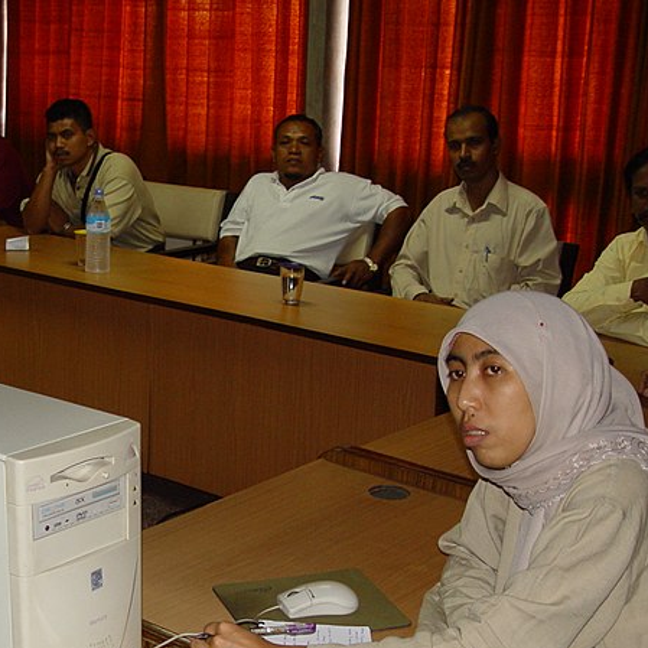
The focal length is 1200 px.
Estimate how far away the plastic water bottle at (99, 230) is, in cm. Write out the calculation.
Edge pixels: (99, 188), (96, 273)
True size ~ 29.2 cm
Size in the image = sqrt((99 - 96)**2 + (273 - 188)**2) = 85 px
Distance from the camera = focal length * true size / size in the image = 1200 * 29.2 / 85 = 412.2 cm
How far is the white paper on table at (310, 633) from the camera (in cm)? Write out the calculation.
Edge pixels: (261, 633), (372, 638)
True size ~ 15.6 cm
Size in the image = sqrt((372 - 261)**2 + (638 - 633)**2) = 111 px
Distance from the camera = focal length * true size / size in the image = 1200 * 15.6 / 111 = 168.6 cm
